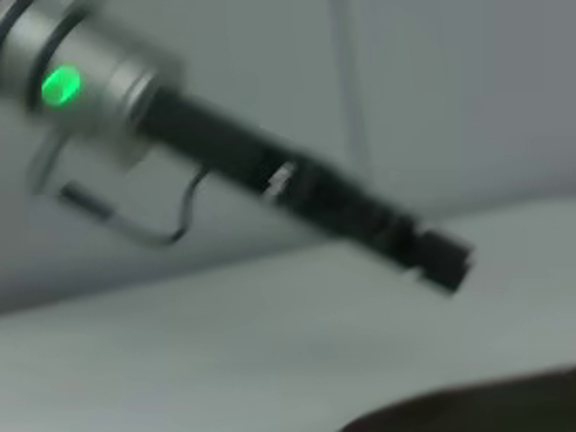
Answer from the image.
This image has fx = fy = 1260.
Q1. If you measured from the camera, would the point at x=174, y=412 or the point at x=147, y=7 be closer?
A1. point at x=174, y=412

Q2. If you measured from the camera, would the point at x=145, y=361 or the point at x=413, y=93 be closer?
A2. point at x=145, y=361

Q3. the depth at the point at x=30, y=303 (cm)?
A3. 86.3

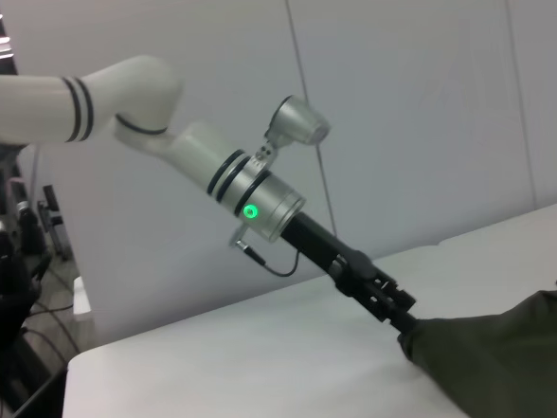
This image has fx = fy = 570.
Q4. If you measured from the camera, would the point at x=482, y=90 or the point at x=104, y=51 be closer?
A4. point at x=104, y=51

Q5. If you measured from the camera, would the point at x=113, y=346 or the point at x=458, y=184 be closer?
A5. point at x=113, y=346

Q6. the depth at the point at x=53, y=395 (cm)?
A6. 71.3

